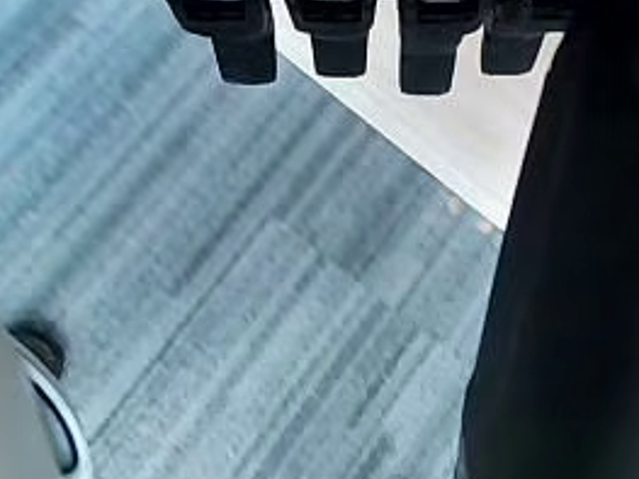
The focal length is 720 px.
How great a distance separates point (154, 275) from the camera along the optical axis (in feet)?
1.97

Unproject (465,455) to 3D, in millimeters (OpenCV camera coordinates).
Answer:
(14, 21, 70)

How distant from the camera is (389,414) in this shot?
63.0cm

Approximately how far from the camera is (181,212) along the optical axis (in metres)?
0.61

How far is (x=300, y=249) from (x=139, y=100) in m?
0.18

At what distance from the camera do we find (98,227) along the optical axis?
0.60 meters

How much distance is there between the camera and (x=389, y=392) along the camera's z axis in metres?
0.63

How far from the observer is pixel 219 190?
2.023 feet

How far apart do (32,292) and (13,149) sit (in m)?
0.11

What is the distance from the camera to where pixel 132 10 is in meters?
0.61

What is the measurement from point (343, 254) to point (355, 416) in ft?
0.46

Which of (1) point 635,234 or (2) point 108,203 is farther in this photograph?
(2) point 108,203

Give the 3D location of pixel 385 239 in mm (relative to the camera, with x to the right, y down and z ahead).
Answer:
(59, -1, 641)

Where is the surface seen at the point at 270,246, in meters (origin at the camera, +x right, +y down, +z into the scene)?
(-0.041, 0.005, 0.622)

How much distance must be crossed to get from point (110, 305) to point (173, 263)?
0.189 ft

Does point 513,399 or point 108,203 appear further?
point 108,203

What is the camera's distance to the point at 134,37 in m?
0.61

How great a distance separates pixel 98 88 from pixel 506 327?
0.59 meters

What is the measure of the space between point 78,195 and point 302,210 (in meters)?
0.18

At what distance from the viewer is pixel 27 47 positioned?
0.60m

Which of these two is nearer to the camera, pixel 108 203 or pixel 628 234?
pixel 628 234
